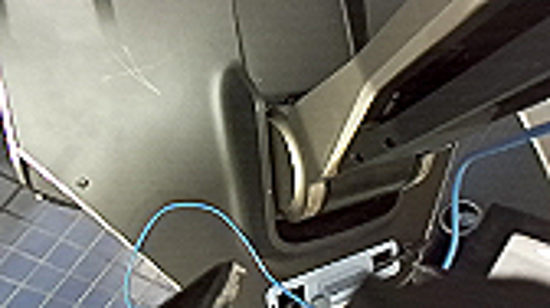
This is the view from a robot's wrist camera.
Q: i need the depth for the spot at pixel 155,175
Roughly is fine.
A: 30 cm
Q: The spot at pixel 40,149 is how far from the spot at pixel 152,198? Roughly is fine.
A: 11 cm
Q: What's the distance from my viewpoint to the spot at pixel 152,198? Roughly is fine.
A: 30 cm
Q: What depth would a depth sensor at the camera report for the spot at pixel 325,191? Roughly is fine.
A: 28 cm
